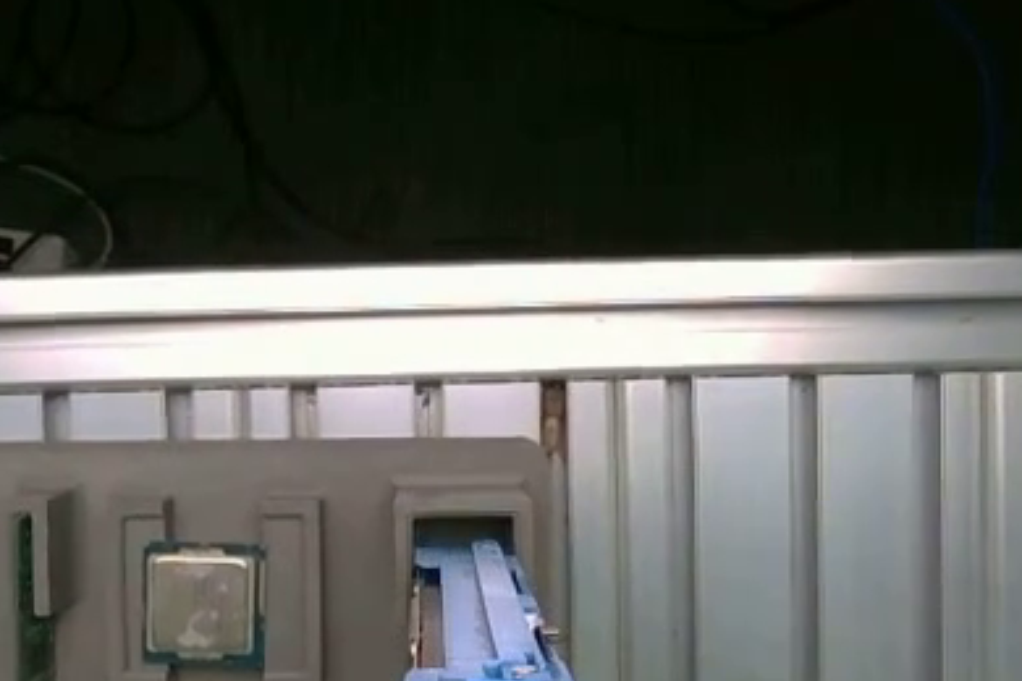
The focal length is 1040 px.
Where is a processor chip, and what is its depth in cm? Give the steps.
Location: (203, 585)
Endpoints: (201, 662), (204, 546)
Size in the image = √((204 - 201)² + (662 - 546)²) = 116 px
Actual size ≈ 3.5 cm
Depth = focal length · actual size / size in the image = 1040 · 3.5 / 116 = 31.4 cm
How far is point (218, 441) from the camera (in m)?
0.327
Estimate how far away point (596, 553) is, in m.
0.333
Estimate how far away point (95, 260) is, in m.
1.164
